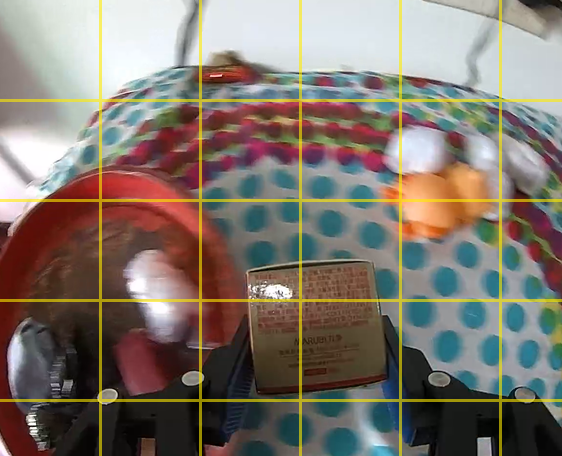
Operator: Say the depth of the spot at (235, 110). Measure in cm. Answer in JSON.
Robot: {"result_cm": 32.1}
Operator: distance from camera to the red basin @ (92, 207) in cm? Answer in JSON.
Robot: {"result_cm": 27.9}
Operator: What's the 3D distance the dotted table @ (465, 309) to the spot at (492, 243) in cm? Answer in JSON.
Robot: {"result_cm": 6.9}
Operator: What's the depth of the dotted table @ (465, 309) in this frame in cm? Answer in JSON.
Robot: {"result_cm": 19.0}
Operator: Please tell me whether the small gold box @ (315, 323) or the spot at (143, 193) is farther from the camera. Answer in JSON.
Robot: {"result": "spot at (143, 193)"}
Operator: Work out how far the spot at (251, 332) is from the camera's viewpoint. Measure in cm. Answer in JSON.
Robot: {"result_cm": 9.2}
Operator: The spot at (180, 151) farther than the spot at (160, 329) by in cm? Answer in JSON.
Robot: {"result_cm": 11.9}
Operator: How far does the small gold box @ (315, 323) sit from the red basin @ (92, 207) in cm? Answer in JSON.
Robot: {"result_cm": 29.4}
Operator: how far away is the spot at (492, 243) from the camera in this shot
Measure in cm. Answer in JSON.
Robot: {"result_cm": 21.2}
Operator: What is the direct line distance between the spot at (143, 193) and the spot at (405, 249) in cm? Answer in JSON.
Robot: {"result_cm": 23.8}
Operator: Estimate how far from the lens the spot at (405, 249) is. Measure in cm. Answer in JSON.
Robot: {"result_cm": 22.0}
